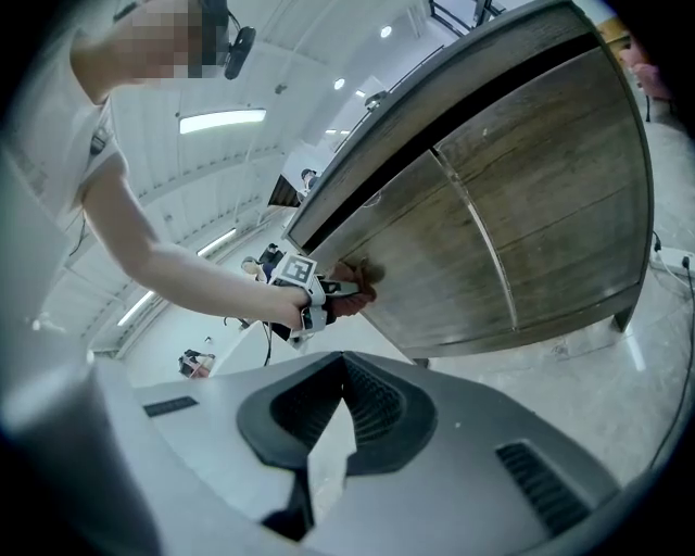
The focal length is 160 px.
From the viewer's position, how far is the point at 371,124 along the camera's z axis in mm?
188

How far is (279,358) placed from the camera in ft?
4.455

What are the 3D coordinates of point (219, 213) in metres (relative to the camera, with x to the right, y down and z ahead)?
(-2.933, -1.446, 3.174)

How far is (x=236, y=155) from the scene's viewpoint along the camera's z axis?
2.216 meters

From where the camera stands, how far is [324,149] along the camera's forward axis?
326.4 cm

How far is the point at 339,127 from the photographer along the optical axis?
3.206 metres

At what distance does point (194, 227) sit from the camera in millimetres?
2748

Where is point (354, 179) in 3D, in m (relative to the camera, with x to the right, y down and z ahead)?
(0.017, -0.165, 0.261)

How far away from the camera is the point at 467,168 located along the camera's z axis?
178 mm

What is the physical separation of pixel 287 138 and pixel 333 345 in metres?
3.873

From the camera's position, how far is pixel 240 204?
351.7 centimetres

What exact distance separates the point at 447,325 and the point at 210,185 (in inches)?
146.14

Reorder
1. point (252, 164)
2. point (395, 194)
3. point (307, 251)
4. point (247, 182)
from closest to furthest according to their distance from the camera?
point (395, 194) → point (307, 251) → point (252, 164) → point (247, 182)

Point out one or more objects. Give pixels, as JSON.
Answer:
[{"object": "sink cabinet", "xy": [522, 196]}]

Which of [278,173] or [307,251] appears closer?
[307,251]

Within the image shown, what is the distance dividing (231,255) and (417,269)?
5.208 metres

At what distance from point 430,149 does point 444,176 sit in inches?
1.78

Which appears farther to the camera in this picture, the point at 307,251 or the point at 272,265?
the point at 272,265
